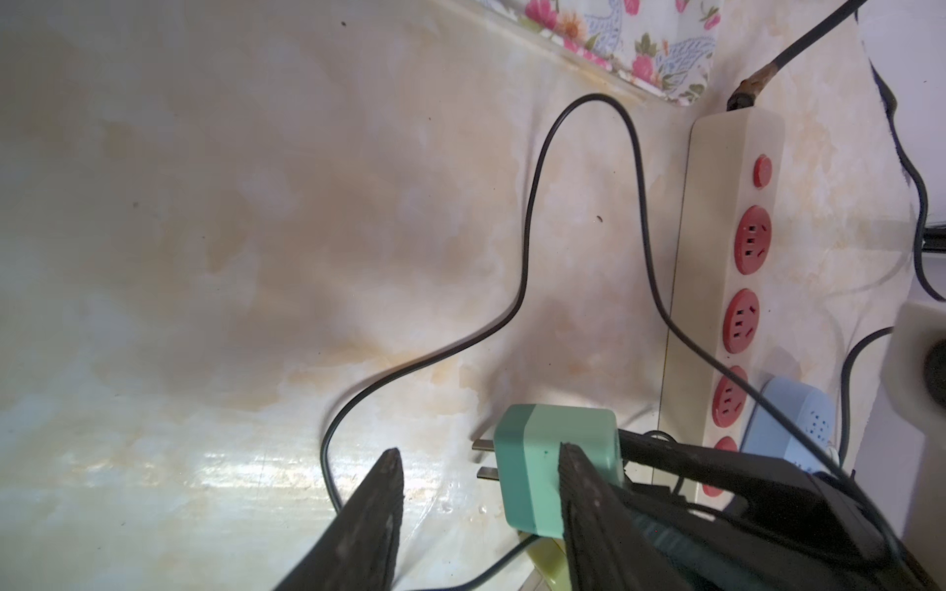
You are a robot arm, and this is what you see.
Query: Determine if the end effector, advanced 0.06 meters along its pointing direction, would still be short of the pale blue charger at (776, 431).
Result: Yes.
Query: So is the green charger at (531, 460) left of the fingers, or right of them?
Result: Right.
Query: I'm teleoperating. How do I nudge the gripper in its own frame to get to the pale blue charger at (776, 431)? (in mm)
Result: 252 millimeters to the right, 140 millimeters down, 133 millimeters forward.
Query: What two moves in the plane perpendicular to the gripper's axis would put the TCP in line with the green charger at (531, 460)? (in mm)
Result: 21 millimeters to the right, 23 millimeters down.
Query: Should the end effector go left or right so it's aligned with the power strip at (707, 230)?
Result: Right.
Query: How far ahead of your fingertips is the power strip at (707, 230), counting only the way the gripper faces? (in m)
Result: 0.120 meters.
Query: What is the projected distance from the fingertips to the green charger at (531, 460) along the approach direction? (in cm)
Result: 2.1 centimeters.
